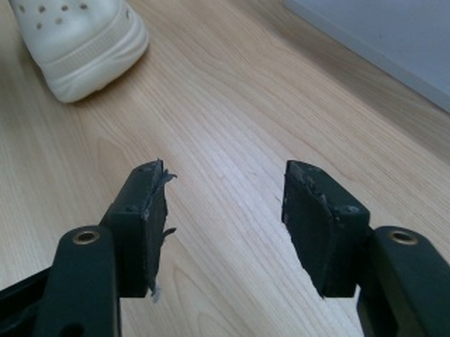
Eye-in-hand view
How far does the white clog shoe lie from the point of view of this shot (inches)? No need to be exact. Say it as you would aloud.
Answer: ten inches
